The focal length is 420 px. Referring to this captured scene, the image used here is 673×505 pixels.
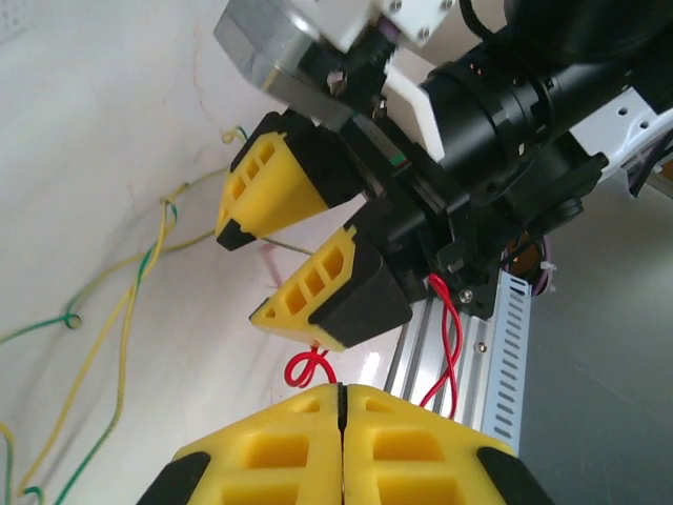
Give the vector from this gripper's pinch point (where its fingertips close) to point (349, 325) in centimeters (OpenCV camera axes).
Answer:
(0.3, -0.5, 7.3)

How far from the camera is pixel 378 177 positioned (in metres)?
0.15

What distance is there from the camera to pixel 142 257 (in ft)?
1.05

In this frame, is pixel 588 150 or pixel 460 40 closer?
pixel 588 150

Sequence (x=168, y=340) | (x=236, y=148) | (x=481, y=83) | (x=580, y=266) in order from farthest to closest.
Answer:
(x=580, y=266) > (x=236, y=148) > (x=168, y=340) > (x=481, y=83)

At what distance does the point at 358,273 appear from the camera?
0.15 m

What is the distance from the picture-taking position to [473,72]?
0.17 m

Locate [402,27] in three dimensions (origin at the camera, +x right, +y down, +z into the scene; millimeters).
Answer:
(17, -59, 108)

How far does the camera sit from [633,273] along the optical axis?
532 millimetres

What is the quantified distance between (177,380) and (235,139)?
230 millimetres

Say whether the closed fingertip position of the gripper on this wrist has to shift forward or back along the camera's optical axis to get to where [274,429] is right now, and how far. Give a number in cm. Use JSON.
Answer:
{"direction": "back", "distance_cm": 2.2}

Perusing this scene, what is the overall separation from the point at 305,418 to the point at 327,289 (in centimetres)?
8.4

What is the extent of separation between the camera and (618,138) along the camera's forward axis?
318mm

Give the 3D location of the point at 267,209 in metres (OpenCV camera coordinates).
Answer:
(-0.035, -0.021, 0.209)

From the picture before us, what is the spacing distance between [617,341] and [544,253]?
0.13 metres

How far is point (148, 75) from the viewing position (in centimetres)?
40.1

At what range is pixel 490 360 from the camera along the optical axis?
0.39m

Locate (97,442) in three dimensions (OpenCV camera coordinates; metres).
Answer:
(-0.150, 0.119, 0.255)

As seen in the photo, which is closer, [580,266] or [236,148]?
[236,148]

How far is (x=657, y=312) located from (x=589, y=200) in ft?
0.55

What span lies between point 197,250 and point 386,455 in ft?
0.96

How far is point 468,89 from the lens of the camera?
16.6 centimetres

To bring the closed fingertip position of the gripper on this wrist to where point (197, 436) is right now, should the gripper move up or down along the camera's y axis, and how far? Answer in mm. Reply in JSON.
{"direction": "down", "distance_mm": 89}

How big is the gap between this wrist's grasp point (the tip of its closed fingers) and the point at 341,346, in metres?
0.09

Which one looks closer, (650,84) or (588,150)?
(650,84)

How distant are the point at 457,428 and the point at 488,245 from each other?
0.37 meters

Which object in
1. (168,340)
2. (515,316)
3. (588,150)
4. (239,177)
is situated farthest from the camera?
(515,316)
